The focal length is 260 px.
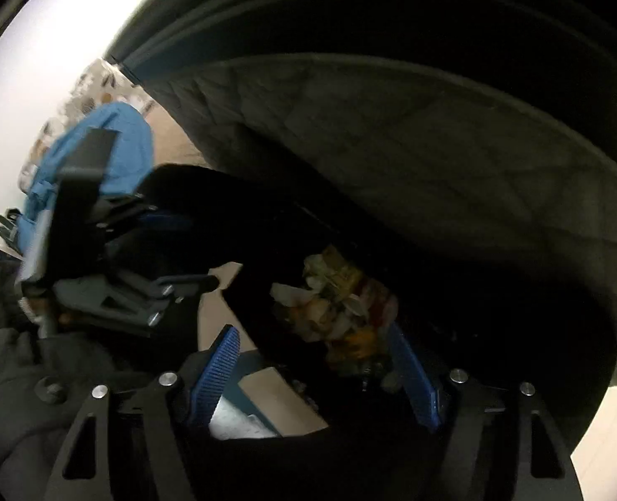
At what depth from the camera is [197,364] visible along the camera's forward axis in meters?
0.080

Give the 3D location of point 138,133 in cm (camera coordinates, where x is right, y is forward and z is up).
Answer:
(-55.6, 64.3, 39.0)

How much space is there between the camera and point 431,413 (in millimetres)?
59

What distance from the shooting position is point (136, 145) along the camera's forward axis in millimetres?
621

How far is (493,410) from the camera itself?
1.98 inches

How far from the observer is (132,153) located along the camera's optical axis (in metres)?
0.600

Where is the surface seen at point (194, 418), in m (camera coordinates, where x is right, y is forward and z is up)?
(-0.035, 0.060, -0.050)

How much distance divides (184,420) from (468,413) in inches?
3.16

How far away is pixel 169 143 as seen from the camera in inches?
26.74

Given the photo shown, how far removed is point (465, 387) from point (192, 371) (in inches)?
3.55

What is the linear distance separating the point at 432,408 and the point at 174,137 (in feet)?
2.864

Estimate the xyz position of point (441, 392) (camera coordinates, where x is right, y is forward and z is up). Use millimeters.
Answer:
(41, 62, -43)

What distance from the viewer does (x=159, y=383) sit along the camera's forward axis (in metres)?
0.065

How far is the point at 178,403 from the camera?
6.2 cm

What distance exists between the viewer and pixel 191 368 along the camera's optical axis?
0.078 metres
